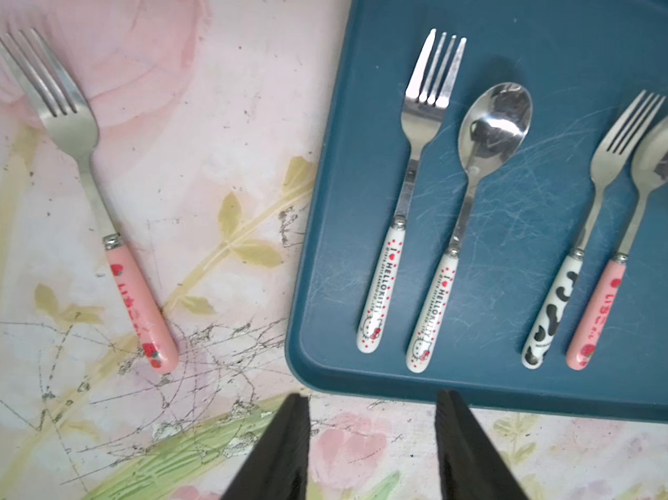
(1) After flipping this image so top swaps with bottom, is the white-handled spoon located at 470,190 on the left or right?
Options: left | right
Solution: right
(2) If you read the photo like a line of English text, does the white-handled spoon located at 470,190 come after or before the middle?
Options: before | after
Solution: after
